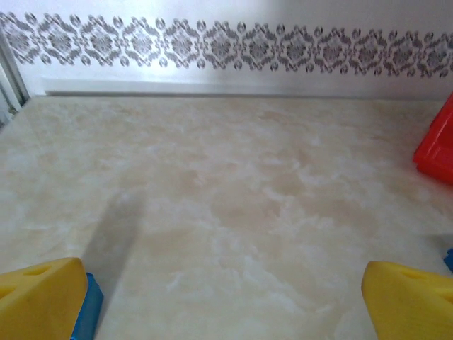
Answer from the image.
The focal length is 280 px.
> How big is the gap between the gripper tips and the small blue plastic brick seen at (449, 260)?
25.5 centimeters
> Under 30 centimeters from my fingertips to the blue block seen at (87, 316)?
yes
